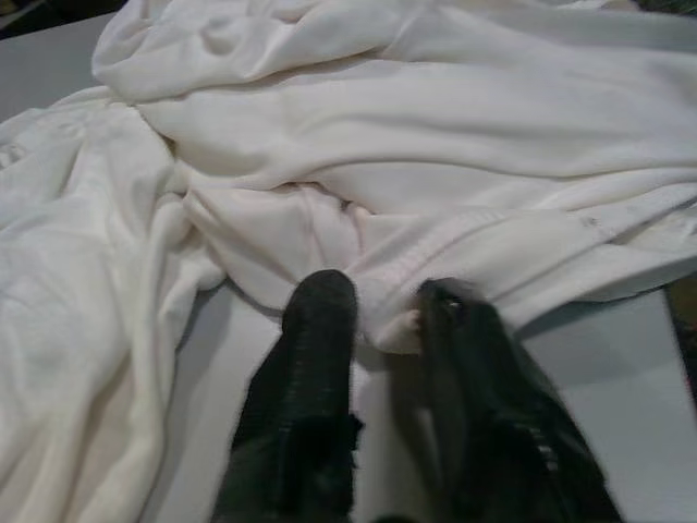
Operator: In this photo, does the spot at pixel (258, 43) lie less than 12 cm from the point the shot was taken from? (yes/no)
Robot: No.
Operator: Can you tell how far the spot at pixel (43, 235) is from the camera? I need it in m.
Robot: Approximately 0.149 m.
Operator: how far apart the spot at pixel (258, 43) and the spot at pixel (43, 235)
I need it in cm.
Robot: Best guess: 10.1 cm.
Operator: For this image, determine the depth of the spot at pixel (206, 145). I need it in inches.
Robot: It's roughly 5.8 in from the lens.
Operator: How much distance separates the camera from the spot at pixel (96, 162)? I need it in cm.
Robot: I'd estimate 18.0 cm.
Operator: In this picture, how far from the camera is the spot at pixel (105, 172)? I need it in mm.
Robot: Roughly 172 mm.
